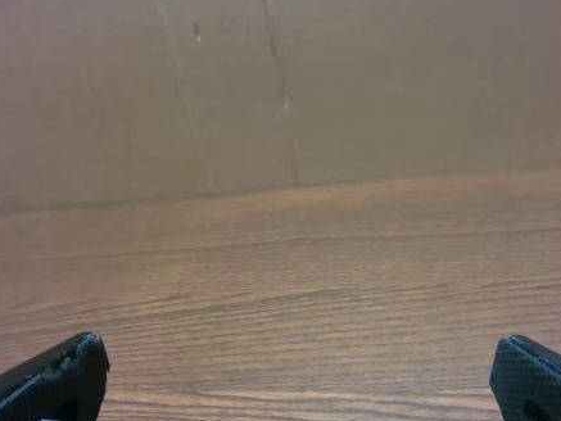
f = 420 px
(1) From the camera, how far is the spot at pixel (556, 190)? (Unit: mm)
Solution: The camera is 501mm from the spot at pixel (556, 190).
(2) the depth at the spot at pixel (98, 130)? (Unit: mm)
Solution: The spot at pixel (98, 130) sits about 664mm away.
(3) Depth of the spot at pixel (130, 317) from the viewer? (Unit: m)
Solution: I'd estimate 0.429m.
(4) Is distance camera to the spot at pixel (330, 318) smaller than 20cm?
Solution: Nope
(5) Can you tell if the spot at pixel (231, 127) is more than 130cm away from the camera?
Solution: Nope
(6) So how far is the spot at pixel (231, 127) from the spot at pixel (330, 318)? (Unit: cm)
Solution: Somewhere around 35.5cm.
